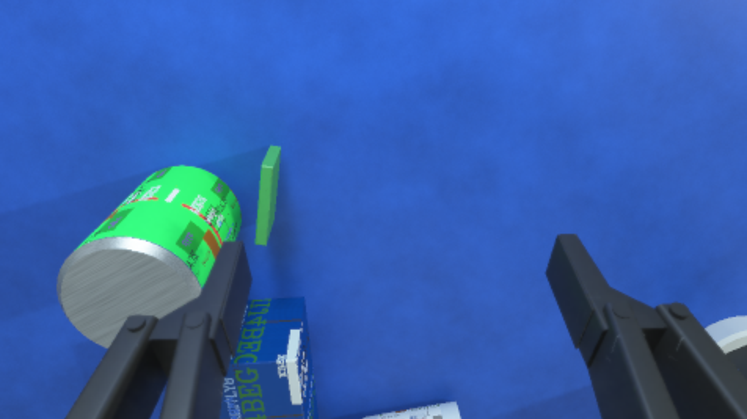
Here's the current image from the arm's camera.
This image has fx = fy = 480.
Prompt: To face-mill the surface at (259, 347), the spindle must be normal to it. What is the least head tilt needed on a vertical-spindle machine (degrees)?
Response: 90 degrees

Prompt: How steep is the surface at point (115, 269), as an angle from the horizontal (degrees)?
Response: 0 degrees

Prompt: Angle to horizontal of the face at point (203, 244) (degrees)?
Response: 90 degrees

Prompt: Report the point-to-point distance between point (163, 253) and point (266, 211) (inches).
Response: 3.1 inches

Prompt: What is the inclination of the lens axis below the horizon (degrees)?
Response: 64 degrees

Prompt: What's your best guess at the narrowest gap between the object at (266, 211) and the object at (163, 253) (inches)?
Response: 0.6 inches

